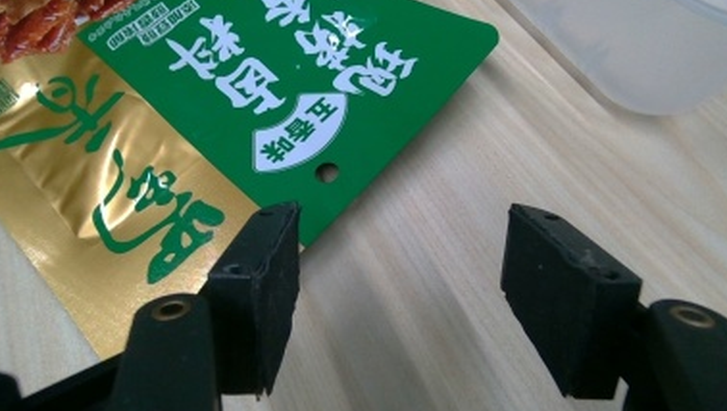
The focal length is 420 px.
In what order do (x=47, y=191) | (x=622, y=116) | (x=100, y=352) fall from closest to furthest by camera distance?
1. (x=100, y=352)
2. (x=47, y=191)
3. (x=622, y=116)

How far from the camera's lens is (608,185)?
144 millimetres

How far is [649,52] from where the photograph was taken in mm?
131

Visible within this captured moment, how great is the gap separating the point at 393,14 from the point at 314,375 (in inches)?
5.25

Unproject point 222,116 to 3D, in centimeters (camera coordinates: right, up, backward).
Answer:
(-5.0, 3.1, -14.6)

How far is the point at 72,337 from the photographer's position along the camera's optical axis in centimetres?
12.1

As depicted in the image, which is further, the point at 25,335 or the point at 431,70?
the point at 431,70

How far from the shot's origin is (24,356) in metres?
0.12

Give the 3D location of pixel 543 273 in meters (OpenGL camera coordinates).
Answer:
(0.035, -0.013, -0.083)

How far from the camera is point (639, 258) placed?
0.13m

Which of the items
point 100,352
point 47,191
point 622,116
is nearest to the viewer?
point 100,352

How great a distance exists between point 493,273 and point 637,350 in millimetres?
63

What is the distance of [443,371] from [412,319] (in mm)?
16

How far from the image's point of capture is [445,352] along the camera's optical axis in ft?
0.39

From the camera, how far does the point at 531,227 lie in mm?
87

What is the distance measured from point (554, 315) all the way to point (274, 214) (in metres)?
0.06

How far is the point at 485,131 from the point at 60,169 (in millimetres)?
147

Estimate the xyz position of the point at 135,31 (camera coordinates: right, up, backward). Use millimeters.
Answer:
(-87, 67, -158)

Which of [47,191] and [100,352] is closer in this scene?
[100,352]

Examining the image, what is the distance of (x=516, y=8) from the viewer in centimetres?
17.5

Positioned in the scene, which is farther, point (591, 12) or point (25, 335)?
point (591, 12)

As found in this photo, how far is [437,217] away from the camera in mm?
138

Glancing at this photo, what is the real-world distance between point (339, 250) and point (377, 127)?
4.5 centimetres
